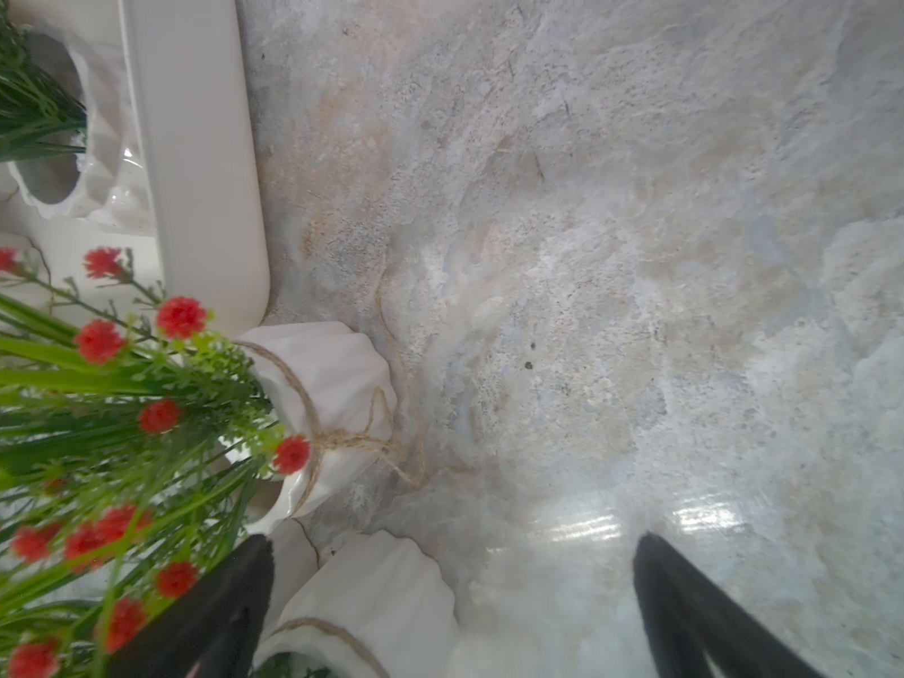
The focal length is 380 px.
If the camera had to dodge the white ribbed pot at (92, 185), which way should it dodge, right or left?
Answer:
Right.
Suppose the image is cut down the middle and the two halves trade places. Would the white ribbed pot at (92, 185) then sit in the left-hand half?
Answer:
No.
